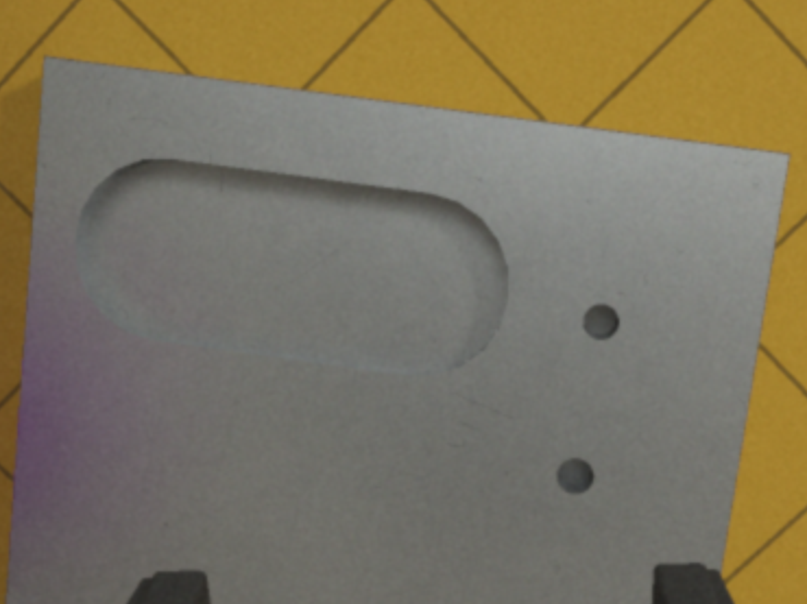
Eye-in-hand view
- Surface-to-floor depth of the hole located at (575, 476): 1.2 cm
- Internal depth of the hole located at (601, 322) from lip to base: 1.3 cm
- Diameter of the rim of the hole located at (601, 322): 0.9 cm
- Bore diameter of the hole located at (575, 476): 1.0 cm
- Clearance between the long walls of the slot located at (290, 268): 4.8 cm
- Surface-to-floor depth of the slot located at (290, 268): 0.8 cm
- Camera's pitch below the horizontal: 81 degrees
